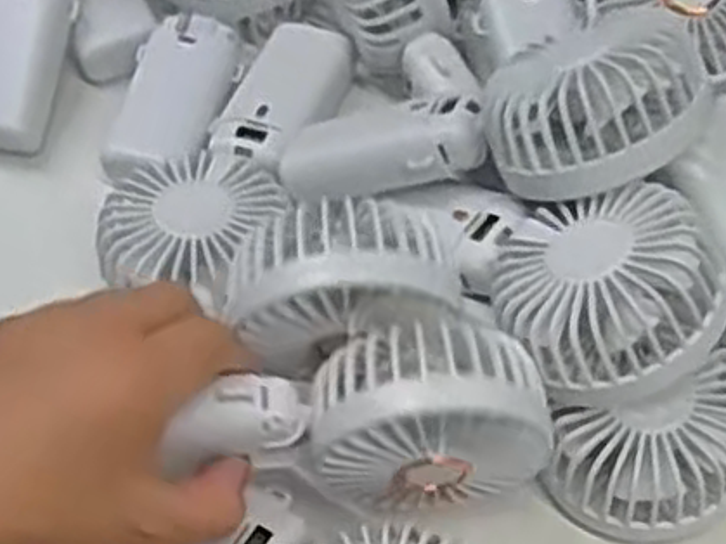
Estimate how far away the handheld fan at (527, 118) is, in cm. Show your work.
Edge pixels: (296, 197), (697, 48)
Physical span ≈ 17.5 cm
Span in the image = √((697 - 296)² + (197 - 48)²) = 428 px
Focal length ≈ 1140 px
Distance = focal length · physical span / span in the image = 1140 · 17.5 / 428 = 46.6 cm
